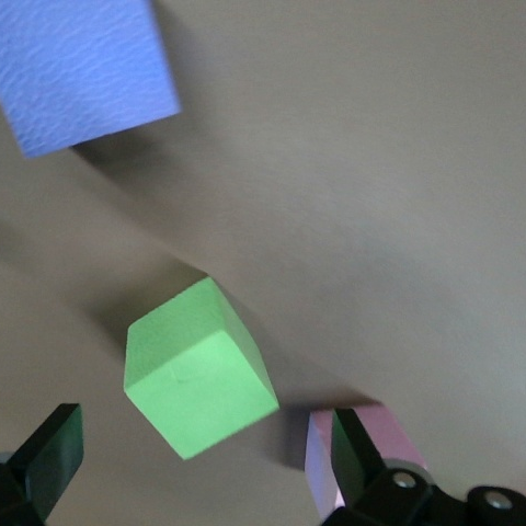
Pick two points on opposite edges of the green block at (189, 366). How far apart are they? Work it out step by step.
True size ≈ 8.2 cm
Edge pixels: (154, 311), (231, 433)
Size in the image = sqrt((231 - 154)^2 + (433 - 311)^2) = 144 px
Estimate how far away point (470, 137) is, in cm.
24.7
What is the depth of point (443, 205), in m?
0.262
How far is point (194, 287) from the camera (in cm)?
25.4
